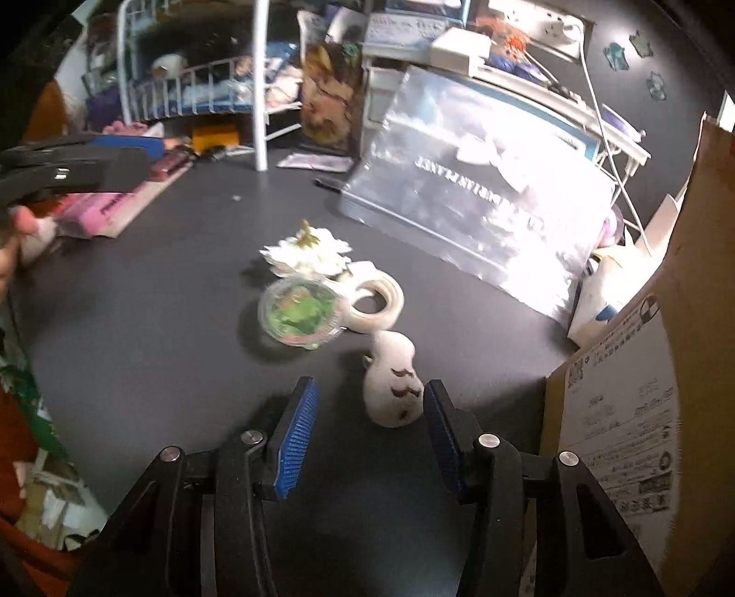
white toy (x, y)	(394, 391)
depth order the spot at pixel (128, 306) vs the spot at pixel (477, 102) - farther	spot at pixel (477, 102)
